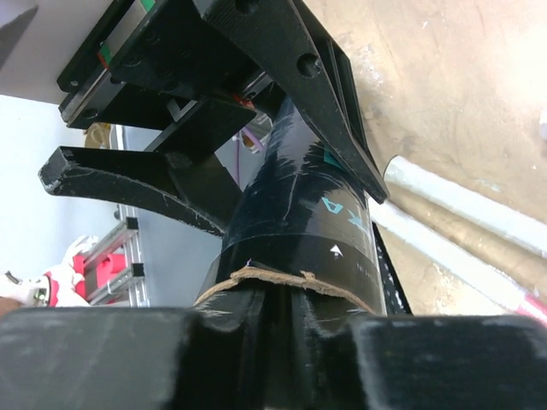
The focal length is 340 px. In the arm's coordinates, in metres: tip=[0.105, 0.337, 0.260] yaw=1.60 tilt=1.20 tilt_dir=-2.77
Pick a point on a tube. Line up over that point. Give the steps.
Tube: at (521, 230)
Spot straight below the gripper: (437, 262)
Offset right in the picture ≈ 0.070 m
Offset up in the picture ≈ 0.024 m
Picture right, in the arm's axes = (cos(yaw), sin(yaw)) = (cos(1.60), sin(1.60)) = (-0.029, 1.000)
Picture up, in the arm's axes = (-sin(yaw), cos(yaw)) = (-1.000, -0.029)
Move = offset right × picture right + offset up × picture up = 0.070 × (-0.029, 1.000) + 0.024 × (-1.000, -0.029) = (-0.026, 0.069) m
New position = tip + move = (0.105, 0.337) + (-0.026, 0.069) = (0.079, 0.406) m
Length of the move = √((-0.026)² + 0.069²) = 0.074 m
Lined up before the move (within 0.02 m)? 0.074 ≥ 0.02, so no
